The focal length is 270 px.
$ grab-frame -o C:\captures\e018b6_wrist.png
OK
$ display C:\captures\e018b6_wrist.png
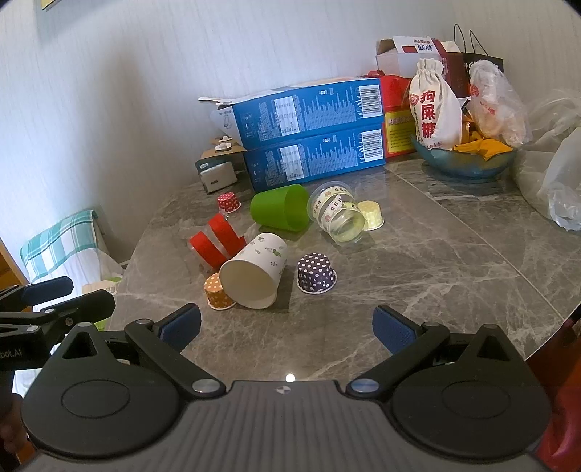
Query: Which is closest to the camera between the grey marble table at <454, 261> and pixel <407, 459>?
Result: pixel <407, 459>
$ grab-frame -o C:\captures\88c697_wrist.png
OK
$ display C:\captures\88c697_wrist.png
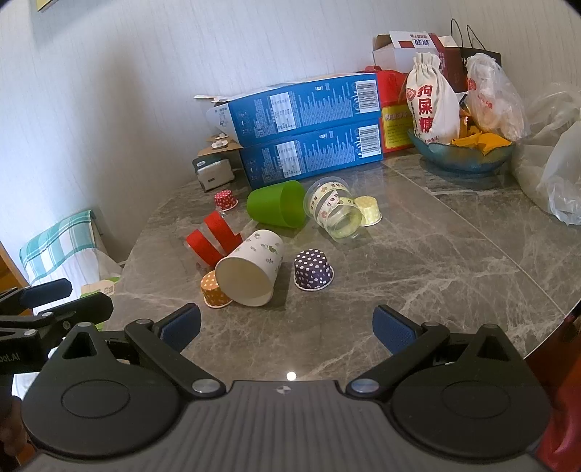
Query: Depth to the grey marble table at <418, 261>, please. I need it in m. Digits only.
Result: 0.306
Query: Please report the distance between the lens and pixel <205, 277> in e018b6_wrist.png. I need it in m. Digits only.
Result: 0.388
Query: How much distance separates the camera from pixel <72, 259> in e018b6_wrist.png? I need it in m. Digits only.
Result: 0.685
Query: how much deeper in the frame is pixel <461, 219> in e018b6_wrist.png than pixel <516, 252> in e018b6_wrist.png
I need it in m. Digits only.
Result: 0.086
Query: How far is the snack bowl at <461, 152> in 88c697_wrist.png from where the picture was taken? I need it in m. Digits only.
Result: 0.382
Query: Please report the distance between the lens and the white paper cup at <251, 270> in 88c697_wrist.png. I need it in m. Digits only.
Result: 0.285
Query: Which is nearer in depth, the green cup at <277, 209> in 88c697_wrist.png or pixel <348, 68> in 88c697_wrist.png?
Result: green cup at <277, 209> in 88c697_wrist.png
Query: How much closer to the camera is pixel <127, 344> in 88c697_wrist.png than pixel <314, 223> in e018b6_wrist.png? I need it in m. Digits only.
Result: 0.365
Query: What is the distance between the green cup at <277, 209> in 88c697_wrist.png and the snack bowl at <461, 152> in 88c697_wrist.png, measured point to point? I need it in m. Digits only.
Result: 0.334
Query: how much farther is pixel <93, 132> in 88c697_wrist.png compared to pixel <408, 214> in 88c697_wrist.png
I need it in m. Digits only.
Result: 0.237
